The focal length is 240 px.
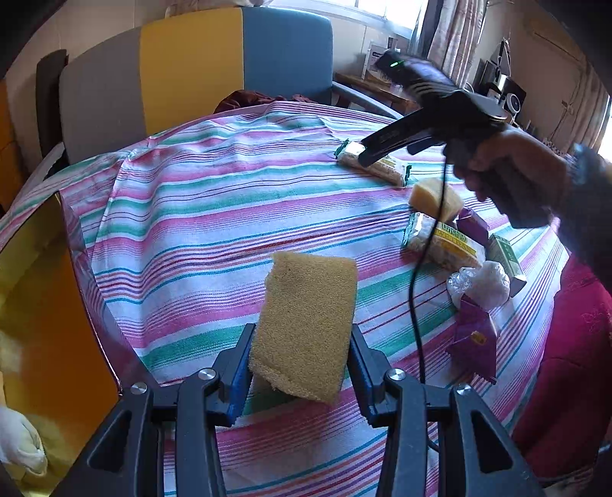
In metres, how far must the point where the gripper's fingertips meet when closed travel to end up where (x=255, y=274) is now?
0.064

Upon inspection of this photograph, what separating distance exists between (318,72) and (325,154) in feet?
2.430

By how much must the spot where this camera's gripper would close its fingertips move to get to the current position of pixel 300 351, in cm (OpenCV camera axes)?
(0.0, 0.0, -3.8)

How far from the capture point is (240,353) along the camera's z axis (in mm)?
88

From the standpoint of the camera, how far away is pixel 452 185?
0.329 m

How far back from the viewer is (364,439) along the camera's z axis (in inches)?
4.39

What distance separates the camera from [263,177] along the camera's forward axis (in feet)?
0.838

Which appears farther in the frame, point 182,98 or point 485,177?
point 182,98

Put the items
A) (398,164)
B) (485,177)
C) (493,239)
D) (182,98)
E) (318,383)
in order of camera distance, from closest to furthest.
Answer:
(318,383) < (485,177) < (493,239) < (398,164) < (182,98)

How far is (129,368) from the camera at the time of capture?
118mm

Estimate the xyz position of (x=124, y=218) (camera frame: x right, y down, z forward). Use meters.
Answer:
(-0.189, -0.052, 0.196)

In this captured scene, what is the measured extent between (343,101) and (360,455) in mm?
1403

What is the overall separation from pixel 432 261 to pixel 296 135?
0.281 m

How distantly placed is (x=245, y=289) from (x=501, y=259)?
27.0cm

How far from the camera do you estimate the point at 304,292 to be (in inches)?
4.26

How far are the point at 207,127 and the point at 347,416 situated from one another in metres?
0.414

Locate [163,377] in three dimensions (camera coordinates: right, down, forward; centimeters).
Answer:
(-8.9, 7.1, 12.1)

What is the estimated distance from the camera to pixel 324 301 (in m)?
0.107

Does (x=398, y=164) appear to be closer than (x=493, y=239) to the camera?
No

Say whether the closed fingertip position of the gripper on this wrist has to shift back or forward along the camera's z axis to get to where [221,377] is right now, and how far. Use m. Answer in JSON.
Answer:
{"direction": "back", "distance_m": 0.059}

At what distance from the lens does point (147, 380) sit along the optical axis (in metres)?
0.116

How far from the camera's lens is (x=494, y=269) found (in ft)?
0.525

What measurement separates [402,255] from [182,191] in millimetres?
238

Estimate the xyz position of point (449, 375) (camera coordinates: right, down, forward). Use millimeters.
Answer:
(114, 83, 140)

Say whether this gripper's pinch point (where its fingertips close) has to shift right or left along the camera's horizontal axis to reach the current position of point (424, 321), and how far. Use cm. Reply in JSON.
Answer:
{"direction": "right", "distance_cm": 10.1}

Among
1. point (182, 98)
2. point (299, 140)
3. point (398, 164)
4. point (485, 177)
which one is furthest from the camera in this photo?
point (182, 98)
